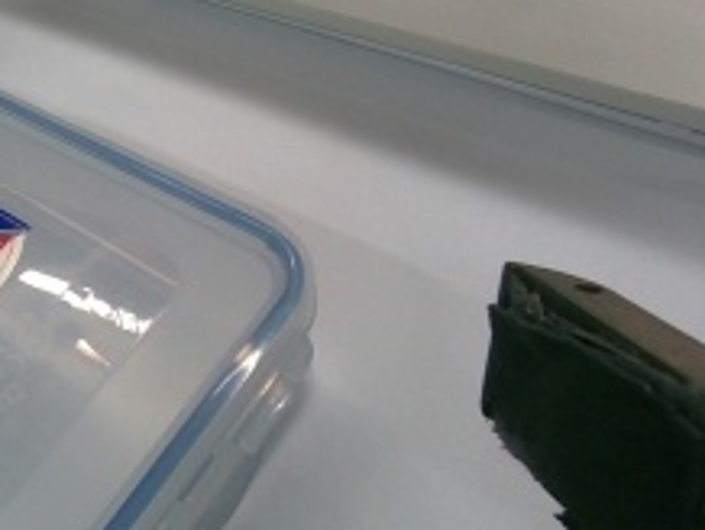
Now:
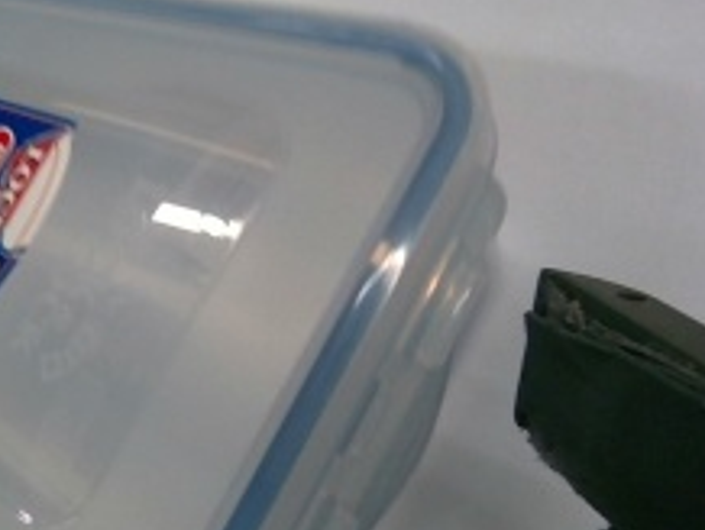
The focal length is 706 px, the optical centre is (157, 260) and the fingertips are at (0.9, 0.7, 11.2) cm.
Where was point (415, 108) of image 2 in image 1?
[269, 276]
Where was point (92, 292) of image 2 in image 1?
[23, 359]
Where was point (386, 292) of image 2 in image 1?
[236, 387]
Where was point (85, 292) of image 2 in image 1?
[18, 358]
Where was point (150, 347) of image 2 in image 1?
[61, 407]
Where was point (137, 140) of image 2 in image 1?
[75, 252]
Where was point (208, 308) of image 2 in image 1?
[109, 384]
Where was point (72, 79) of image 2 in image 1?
[29, 189]
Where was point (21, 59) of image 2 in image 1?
out of view
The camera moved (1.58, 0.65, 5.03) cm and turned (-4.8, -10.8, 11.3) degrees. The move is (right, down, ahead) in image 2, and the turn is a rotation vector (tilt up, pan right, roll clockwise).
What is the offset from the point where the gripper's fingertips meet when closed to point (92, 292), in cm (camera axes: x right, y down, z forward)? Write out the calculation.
In image 1: (23, 359)
Lens distortion: small
With the camera's turn undone = (23, 359) rotated by (4.8, 10.8, -11.3) degrees = (173, 309)
Disparity in x = 173 - 92 = 81 px
Pixels from centre = 173 - 157 = 16 px
Depth = (focal length * move right - pixels from centre * move ahead) / disparity = (706 * 1.58 - 16 * 5.03) / 81 = (1115.48 - 80.48) / 81 = 1035 / 81 = 12.8 cm
Right of the camera = (x - centre x) * depth / focal length = (92 - 157) * 12.8 / 706 = -1.2 cm
Down from the camera = (y - centre y) * depth / focal length = (292 - 260) * 12.8 / 706 = 0.6 cm
From the fingertips = (right, down, depth) - fingertips = (-1.2, 0.6, 12.8) - (0.9, 0.7, 11.2) = (-2.1, -0.1, 1.6) cm
Between the fingers? no
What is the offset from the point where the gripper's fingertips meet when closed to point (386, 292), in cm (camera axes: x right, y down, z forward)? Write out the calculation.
In image 1: (236, 387)
Lens distortion: small
With the camera's turn undone = (236, 387) rotated by (4.8, 10.8, -11.3) degrees = (392, 299)
Disparity in y = 299 - 292 = 7 px, too small to triangulate
Estimated depth ~ 10.2 cm
Right of the camera = (x - centre x) * depth / focal length = (386 - 157) * 10.2 / 706 = 3.3 cm
Down from the camera = (y - centre y) * depth / focal length = (292 - 260) * 10.2 / 706 = 0.5 cm
From the fingertips = (right, down, depth) - fingertips = (3.3, 0.5, 10.2) - (0.9, 0.7, 11.2) = (2.4, -0.2, -1.0) cm
Between the fingers? maybe
